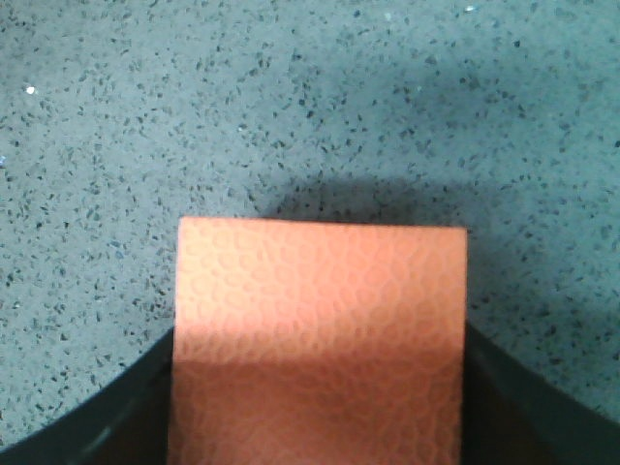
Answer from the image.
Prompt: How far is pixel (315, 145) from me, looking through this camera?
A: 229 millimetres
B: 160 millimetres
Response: B: 160 millimetres

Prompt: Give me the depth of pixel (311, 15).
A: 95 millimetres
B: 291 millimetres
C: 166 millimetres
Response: C: 166 millimetres

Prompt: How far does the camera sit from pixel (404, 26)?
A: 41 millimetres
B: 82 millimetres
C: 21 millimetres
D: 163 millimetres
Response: D: 163 millimetres

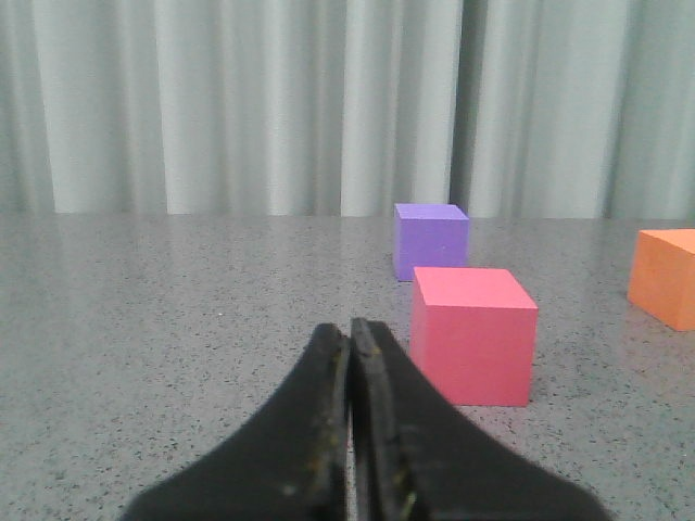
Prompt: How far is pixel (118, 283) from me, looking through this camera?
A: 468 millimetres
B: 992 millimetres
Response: A: 468 millimetres

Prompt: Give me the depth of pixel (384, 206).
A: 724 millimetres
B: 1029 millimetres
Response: A: 724 millimetres

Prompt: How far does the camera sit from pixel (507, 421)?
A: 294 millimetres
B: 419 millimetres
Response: A: 294 millimetres

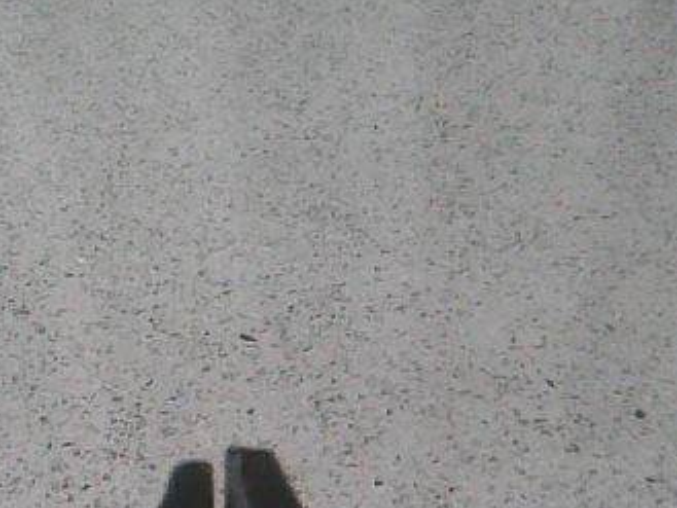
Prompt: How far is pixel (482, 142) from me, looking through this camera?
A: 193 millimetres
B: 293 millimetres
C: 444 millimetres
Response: C: 444 millimetres

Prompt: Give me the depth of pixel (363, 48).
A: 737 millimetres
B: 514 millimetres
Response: B: 514 millimetres

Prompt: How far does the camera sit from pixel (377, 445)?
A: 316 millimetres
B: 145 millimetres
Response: A: 316 millimetres

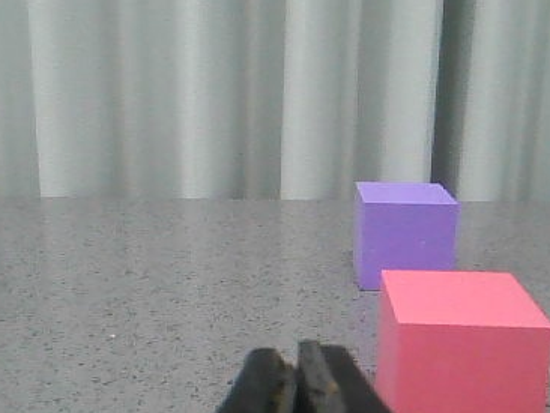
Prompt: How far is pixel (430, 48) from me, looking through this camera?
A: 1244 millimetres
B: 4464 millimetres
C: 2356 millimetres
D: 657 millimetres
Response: D: 657 millimetres

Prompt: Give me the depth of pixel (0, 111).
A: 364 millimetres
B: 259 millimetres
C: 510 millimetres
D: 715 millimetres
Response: D: 715 millimetres

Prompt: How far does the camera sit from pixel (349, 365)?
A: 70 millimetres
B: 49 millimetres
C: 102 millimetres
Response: C: 102 millimetres

